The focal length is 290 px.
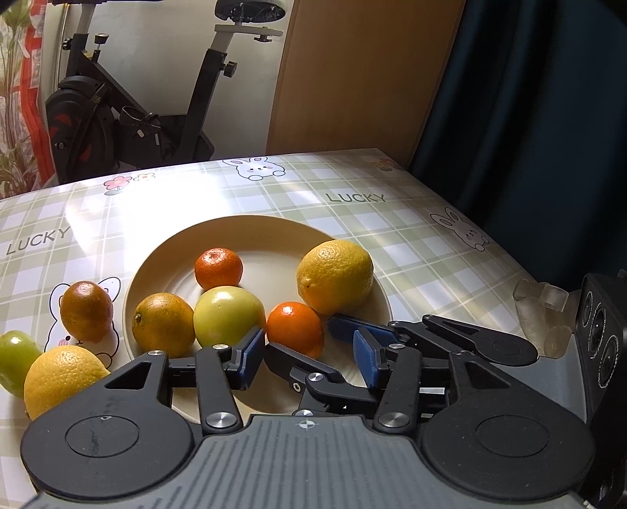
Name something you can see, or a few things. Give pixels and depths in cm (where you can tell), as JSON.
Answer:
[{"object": "green fruit", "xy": [16, 354]}, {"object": "checked tablecloth", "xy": [412, 235], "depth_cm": 34.5}, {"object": "yellow-orange fruit", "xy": [163, 323], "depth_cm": 15.4}, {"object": "large lemon", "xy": [335, 276], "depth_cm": 19.4}, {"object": "small orange", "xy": [294, 327], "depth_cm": 17.6}, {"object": "cream plate", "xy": [274, 243], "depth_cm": 26.8}]

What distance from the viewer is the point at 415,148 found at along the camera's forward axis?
1.860ft

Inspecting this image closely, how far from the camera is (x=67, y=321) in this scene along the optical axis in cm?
14.7

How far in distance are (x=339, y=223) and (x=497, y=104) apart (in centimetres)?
38.5

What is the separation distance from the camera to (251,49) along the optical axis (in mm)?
917

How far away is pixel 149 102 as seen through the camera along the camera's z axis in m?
1.00

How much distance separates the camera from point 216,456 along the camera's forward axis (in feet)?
0.16

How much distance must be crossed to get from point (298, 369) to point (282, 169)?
0.33m

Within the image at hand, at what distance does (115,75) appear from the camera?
2.853 ft

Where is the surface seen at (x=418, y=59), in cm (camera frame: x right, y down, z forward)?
(21.3, -39.2, 43.1)

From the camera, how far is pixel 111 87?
700 mm

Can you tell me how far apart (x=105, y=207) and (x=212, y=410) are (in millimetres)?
318

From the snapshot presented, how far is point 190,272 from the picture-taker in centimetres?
23.0

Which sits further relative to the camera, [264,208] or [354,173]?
[354,173]

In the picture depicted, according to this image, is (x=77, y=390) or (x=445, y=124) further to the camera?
(x=445, y=124)

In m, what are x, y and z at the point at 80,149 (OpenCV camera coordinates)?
(-0.878, -0.443, 0.815)

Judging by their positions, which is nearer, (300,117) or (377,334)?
(377,334)

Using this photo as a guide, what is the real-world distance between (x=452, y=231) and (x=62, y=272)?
0.47 meters
